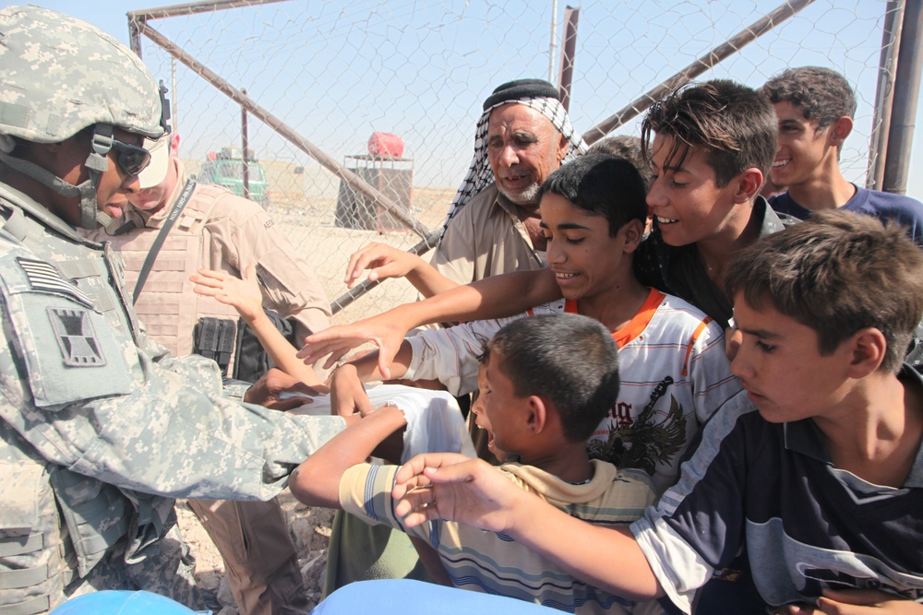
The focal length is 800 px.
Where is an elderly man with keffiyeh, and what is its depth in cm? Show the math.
Position in the image: (506, 183)
Edges: (467, 282), (545, 81)
Span in pixels = sqrt((545 - 467)^2 + (282 - 81)^2) = 216 px
Real span: about 49.4 cm
Distance = focal length * real span / span in pixels = 800 * 49.4 / 216 = 183.0 cm
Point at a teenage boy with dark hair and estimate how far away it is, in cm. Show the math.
Position in the image: (680, 197)
Edges: (311, 360), (773, 149)
Span in pixels = sqrt((773 - 311)^2 + (360 - 149)^2) = 508 px
Real span: about 85.3 cm
Distance = focal length * real span / span in pixels = 800 * 85.3 / 508 = 134.3 cm
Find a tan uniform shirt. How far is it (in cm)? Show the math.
Position in the image: (221, 253)
Edges: (89, 232), (322, 289)
Span in pixels = sqrt((322 - 89)^2 + (289 - 232)^2) = 240 px
Real span: about 57.6 cm
Distance = focal length * real span / span in pixels = 800 * 57.6 / 240 = 192.0 cm
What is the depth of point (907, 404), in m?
1.116
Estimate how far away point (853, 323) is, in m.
1.075
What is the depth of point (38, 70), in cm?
120.9
